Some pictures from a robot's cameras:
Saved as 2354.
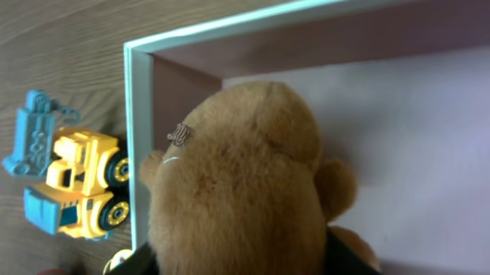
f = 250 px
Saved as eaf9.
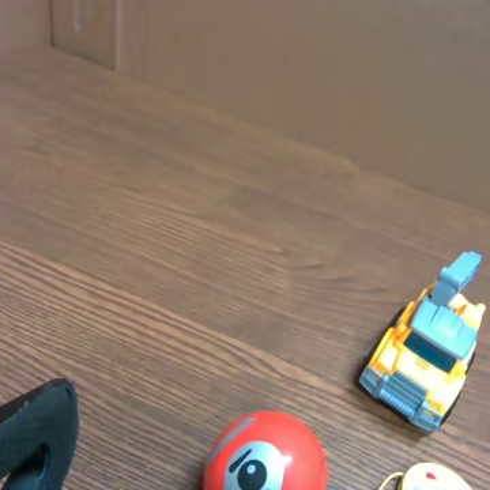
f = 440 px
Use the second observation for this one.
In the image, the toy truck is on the right.
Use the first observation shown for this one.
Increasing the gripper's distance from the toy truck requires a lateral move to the right.
